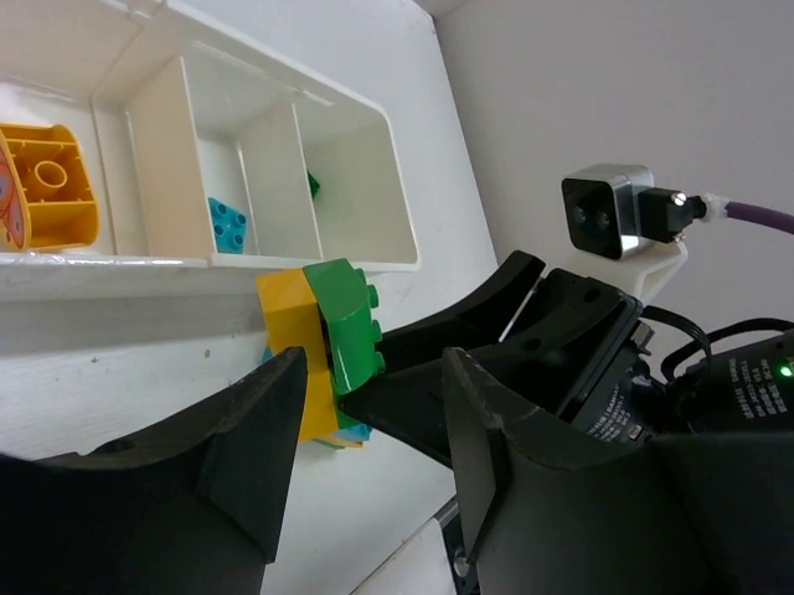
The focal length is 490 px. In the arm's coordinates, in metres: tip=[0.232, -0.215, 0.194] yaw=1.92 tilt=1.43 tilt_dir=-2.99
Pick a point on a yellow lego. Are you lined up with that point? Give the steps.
Yellow lego: at (290, 310)
Going straight down, the gripper lands at: (98, 431)
Gap right in the picture ≈ -0.004 m
Gap up in the picture ≈ 0.026 m
Picture right, in the arm's axes = (cos(yaw), sin(yaw)) = (cos(1.92), sin(1.92)) = (-0.342, 0.940)
Picture up, in the arm's axes = (-sin(yaw), cos(yaw)) = (-0.940, -0.342)
Move = gap right × picture right + gap up × picture up = -0.004 × (-0.342, 0.940) + 0.026 × (-0.940, -0.342) = (-0.023, -0.013) m
Goal = tip + move = (0.232, -0.215) + (-0.023, -0.013) = (0.209, -0.228) m
Distance to move = √((-0.023)² + (-0.013)²) = 0.026 m
Lined up (within 0.02 m)? 0.026 ≥ 0.02, so no
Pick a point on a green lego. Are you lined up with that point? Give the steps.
Green lego: at (345, 298)
Going straight down, the gripper lands at: (98, 431)
Gap right in the picture ≈ 0.007 m
Gap up in the picture ≈ 0.030 m
Picture right, in the arm's axes = (cos(yaw), sin(yaw)) = (cos(1.92), sin(1.92)) = (-0.342, 0.940)
Picture up, in the arm's axes = (-sin(yaw), cos(yaw)) = (-0.940, -0.342)
Move = gap right × picture right + gap up × picture up = 0.007 × (-0.342, 0.940) + 0.030 × (-0.940, -0.342) = (-0.031, -0.004) m
Goal = tip + move = (0.232, -0.215) + (-0.031, -0.004) = (0.201, -0.219) m
Distance to move = √((-0.031)² + (-0.004)²) = 0.031 m
Lined up (within 0.02 m)? 0.031 ≥ 0.02, so no
